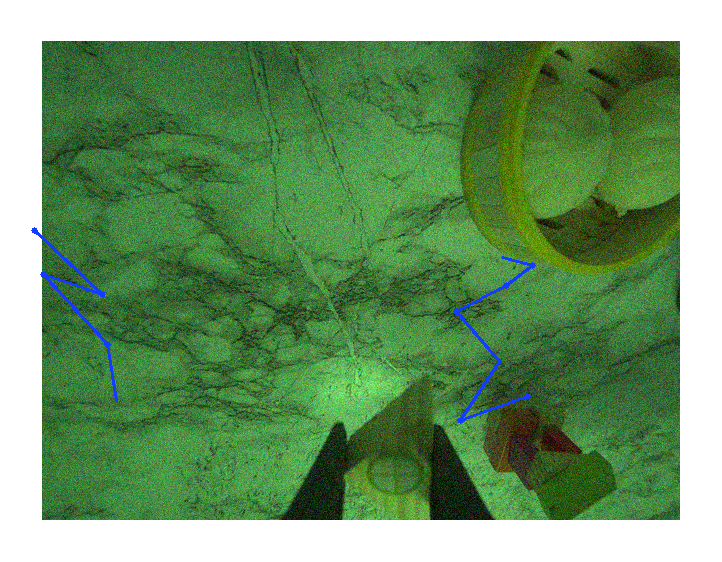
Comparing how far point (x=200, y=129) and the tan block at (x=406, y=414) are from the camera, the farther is point (x=200, y=129).
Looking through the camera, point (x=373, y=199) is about 21cm away.
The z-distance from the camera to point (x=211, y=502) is 26cm.
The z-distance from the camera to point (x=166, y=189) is 20cm.
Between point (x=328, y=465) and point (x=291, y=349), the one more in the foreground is point (x=328, y=465).
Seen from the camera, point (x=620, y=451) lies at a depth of 31cm.
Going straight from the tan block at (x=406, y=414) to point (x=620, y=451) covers 44cm.
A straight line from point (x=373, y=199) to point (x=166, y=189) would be 14cm long.
